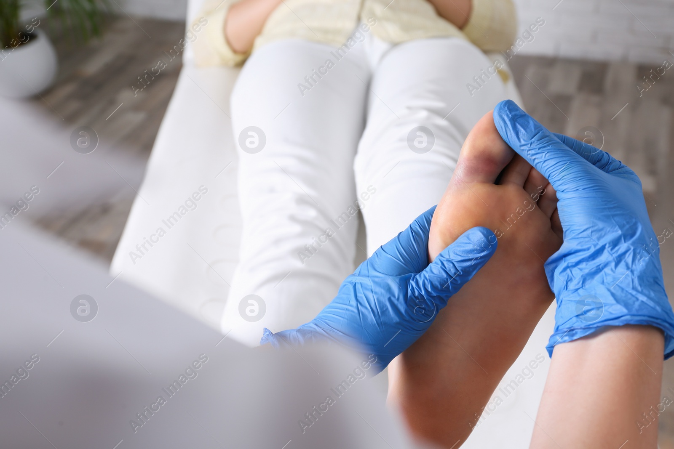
* **the blue nitrile glove @ x=394, y=293 z distance from camera:** 42.1 cm
